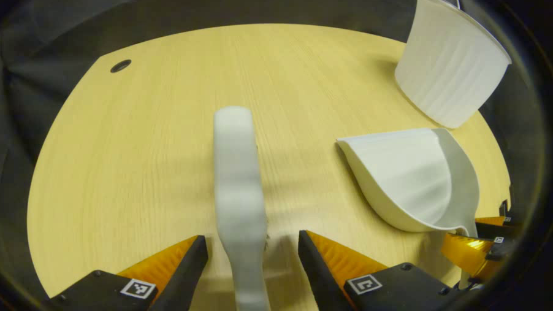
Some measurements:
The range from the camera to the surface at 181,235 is 131 millimeters.
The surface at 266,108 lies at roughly 202 millimeters from the camera.
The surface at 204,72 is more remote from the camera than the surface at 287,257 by 96 millimeters.
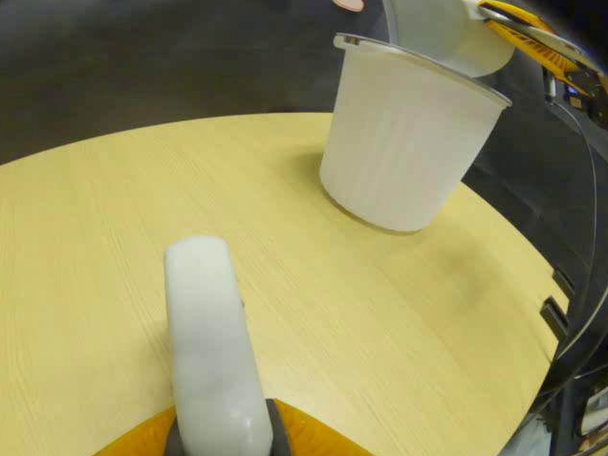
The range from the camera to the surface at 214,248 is 152 millimeters.
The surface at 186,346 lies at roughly 111 millimeters from the camera.
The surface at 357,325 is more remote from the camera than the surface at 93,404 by 144 millimeters.
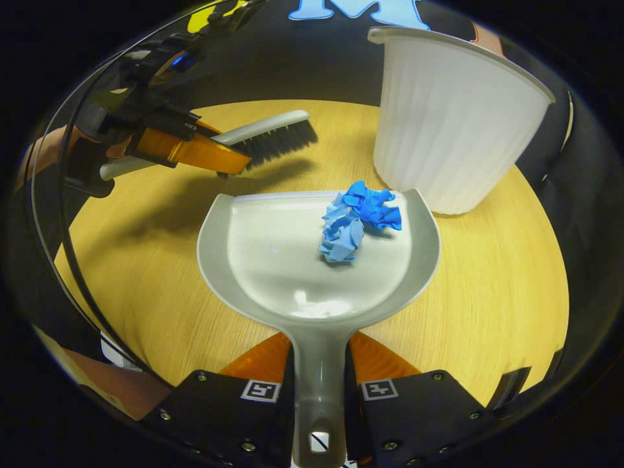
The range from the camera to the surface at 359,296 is 157 millimeters.
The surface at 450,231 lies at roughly 202 millimeters from the camera.
